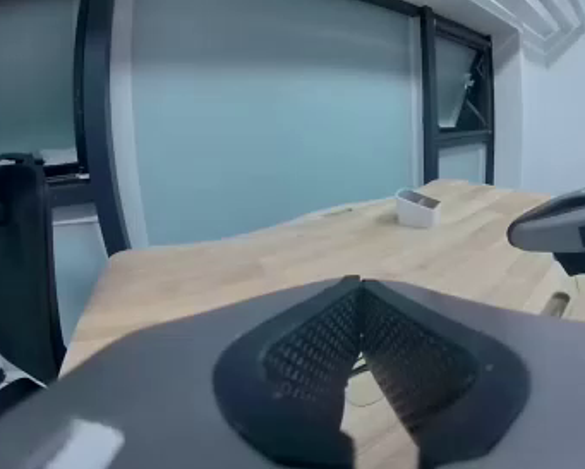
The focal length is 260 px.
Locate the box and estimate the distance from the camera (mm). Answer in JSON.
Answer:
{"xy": [419, 207], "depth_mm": 683}

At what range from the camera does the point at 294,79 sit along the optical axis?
111.3 centimetres

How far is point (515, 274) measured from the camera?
0.417 metres

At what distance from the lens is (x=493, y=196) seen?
32.39 inches

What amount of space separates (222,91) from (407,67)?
1.209 metres

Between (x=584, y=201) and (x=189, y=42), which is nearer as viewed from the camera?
(x=584, y=201)

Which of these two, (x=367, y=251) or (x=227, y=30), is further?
(x=227, y=30)

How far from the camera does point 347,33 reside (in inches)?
43.78

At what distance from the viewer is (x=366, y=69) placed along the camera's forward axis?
1.234 meters

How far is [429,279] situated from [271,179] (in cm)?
92.9

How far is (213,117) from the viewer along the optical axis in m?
1.046

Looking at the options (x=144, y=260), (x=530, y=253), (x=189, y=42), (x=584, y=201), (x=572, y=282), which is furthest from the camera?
(x=189, y=42)

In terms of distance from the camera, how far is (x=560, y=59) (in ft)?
4.419

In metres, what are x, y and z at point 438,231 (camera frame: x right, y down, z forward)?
(0.406, 0.009, 0.666)

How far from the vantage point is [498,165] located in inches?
73.12

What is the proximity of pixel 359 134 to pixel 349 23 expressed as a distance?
0.665 meters

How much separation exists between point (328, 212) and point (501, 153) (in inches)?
80.81

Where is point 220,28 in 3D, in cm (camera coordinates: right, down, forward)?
(-36.9, -85.2, 90.2)
